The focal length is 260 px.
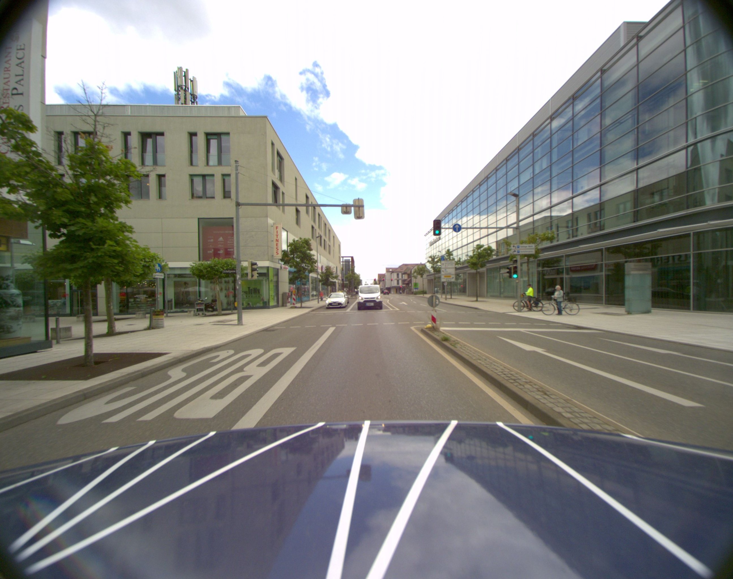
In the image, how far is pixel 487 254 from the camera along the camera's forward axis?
28.6 metres

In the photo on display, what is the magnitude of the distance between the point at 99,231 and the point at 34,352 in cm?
461

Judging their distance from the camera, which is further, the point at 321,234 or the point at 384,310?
the point at 321,234

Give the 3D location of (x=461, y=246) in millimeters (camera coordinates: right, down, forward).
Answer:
(16051, -7875, 44115)

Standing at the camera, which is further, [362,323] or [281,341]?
[362,323]

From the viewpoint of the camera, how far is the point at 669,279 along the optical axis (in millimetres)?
35527

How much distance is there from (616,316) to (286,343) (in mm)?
16462

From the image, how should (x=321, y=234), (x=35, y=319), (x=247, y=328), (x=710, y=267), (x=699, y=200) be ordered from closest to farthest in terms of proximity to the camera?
(x=35, y=319) → (x=247, y=328) → (x=710, y=267) → (x=699, y=200) → (x=321, y=234)

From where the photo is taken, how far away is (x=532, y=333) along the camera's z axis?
31.7ft

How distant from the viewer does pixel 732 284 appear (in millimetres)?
12048

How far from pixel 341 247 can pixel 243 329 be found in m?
69.3

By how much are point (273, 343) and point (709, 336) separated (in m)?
14.5

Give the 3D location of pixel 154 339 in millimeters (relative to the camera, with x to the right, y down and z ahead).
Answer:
(-7640, 1672, 9222)

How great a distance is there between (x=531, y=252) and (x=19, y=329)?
73.3ft

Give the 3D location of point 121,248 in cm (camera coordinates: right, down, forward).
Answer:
(-501, -90, 524)

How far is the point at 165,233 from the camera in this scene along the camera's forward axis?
70.8 feet

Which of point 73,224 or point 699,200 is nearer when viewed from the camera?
point 73,224

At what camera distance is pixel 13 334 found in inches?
253

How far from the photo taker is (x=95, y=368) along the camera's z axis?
5.77 m

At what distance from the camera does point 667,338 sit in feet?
27.6

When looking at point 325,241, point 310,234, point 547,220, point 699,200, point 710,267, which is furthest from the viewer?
point 325,241

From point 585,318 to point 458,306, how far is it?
467 inches

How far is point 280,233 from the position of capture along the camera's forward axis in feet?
74.2
